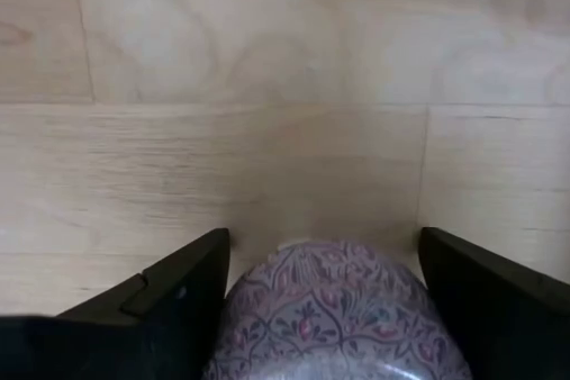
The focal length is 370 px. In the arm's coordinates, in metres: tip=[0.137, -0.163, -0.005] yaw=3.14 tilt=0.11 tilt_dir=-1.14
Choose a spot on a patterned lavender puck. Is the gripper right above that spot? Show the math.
Patterned lavender puck: pixel (336, 306)
Spot straight below the gripper: (323, 242)
Offset right in the image ≈ 0.001 m
Offset up in the image ≈ 0.001 m
Image right, in the arm's axes = (cos(yaw), sin(yaw)) = (cos(3.14), sin(3.14)) = (-1.000, 0.002)
Image up, in the arm's axes = (-sin(yaw), cos(yaw)) = (-0.002, -1.000)
Move = offset right × image right + offset up × image up = 0.001 × (-1.000, 0.002) + 0.001 × (-0.002, -1.000) = (-0.001, -0.001) m
New position = tip + move = (0.137, -0.163) + (-0.001, -0.001) = (0.136, -0.164) m
Length of the move = √((-0.001)² + (-0.001)²) = 0.001 m
Lined up (within 0.02 m)? 0.001 < 0.02, so yes
